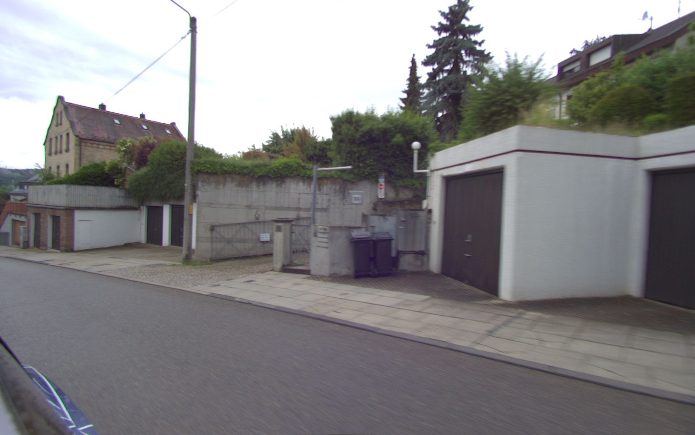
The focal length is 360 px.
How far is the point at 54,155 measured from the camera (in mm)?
38630

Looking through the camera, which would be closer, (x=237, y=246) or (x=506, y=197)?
(x=506, y=197)

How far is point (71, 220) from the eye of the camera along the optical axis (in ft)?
67.7

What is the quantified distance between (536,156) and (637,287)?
2929mm

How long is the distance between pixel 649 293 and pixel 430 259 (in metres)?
4.12

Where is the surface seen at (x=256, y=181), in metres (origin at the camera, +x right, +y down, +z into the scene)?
(-2.95, -1.18, 12.39)

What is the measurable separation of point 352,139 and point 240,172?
4.04 metres

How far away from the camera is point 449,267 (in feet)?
27.0

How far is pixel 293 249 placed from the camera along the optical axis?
970 centimetres

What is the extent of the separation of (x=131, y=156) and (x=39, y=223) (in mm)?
7367

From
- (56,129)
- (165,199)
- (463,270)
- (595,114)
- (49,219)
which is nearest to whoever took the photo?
(463,270)

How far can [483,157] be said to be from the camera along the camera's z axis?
6.86m

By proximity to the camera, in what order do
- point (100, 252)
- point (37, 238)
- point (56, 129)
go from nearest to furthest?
point (100, 252), point (37, 238), point (56, 129)

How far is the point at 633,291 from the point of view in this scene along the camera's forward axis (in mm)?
6268

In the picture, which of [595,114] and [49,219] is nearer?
[595,114]

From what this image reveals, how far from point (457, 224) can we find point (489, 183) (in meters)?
1.45

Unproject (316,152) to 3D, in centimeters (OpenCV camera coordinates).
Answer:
(-128, -305, 1785)

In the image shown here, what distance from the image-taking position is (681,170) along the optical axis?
5.77 meters

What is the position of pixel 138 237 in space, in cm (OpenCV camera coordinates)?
(-1325, 135, 2355)

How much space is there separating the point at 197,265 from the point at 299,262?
4026 millimetres

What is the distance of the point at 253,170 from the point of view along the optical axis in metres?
12.3

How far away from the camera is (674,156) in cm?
575

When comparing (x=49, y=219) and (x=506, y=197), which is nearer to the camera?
(x=506, y=197)
